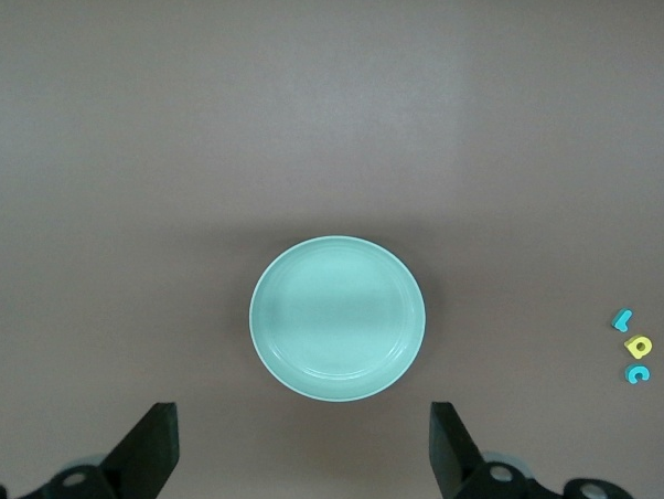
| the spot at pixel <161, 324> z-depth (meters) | 0.510 |
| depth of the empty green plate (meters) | 0.501 |
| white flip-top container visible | No |
